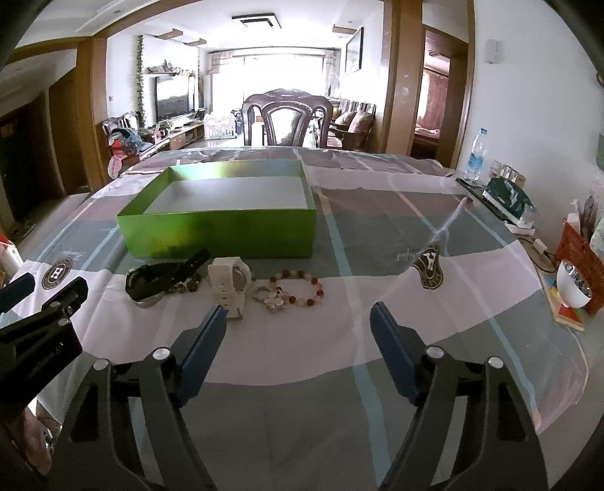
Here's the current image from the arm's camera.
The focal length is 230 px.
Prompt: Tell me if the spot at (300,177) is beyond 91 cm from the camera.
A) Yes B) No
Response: B)

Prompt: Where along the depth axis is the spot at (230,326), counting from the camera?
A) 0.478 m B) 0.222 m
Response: B)

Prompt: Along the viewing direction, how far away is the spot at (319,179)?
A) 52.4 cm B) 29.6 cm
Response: A)

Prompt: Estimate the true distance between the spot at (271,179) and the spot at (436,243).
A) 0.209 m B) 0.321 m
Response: B)

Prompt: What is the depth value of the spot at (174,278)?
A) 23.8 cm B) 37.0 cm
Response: A)

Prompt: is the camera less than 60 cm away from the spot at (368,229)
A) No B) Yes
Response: B)

